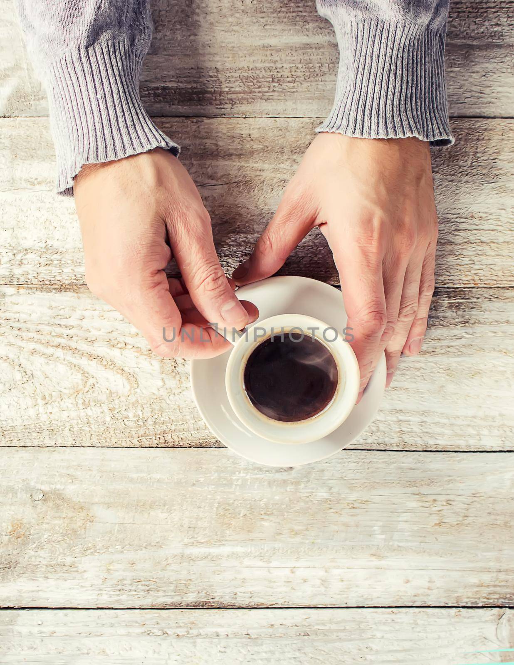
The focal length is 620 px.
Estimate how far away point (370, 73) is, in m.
0.414
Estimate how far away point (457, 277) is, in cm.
47.9
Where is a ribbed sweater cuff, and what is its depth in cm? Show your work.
Position in the image: (98, 109)
Endpoints: (71, 195), (100, 43)
Apparent span = sqrt((100 - 71)^2 + (195 - 43)^2) = 155 px
True span ≈ 9.9 cm
Depth = focal length * true span / apparent span = 620 * 9.9 / 155 = 39.6 cm
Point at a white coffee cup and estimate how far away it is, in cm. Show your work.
Position in the image: (307, 424)
Endpoints: (230, 356), (354, 403)
Apparent span = sqrt((354 - 230)^2 + (403 - 356)^2) = 133 px
True span ≈ 8.6 cm
Depth = focal length * true span / apparent span = 620 * 8.6 / 133 = 40.1 cm
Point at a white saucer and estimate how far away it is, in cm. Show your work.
Position in the image: (218, 399)
Endpoints: (258, 463), (310, 279)
Apparent span = sqrt((310 - 258)^2 + (463 - 279)^2) = 191 px
True span ≈ 13.4 cm
Depth = focal length * true span / apparent span = 620 * 13.4 / 191 = 43.5 cm
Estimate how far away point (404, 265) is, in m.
0.425
